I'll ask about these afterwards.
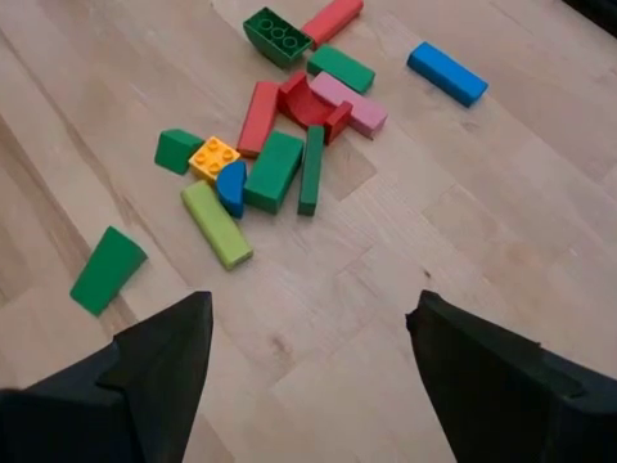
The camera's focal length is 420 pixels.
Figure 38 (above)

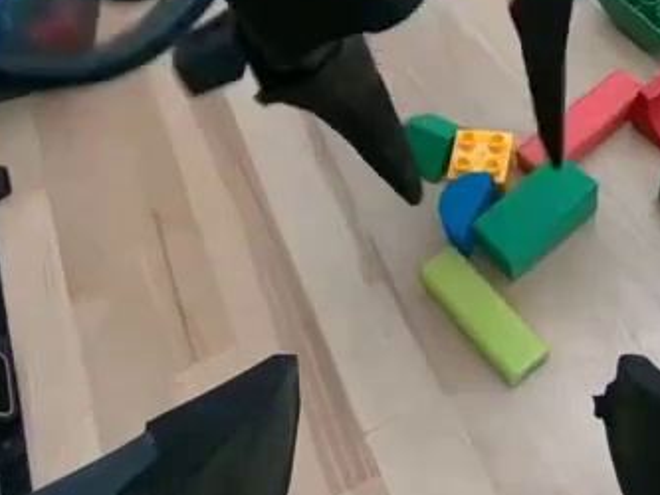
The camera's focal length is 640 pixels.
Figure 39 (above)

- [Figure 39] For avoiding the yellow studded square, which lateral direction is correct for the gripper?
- left
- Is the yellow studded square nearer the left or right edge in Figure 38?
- left
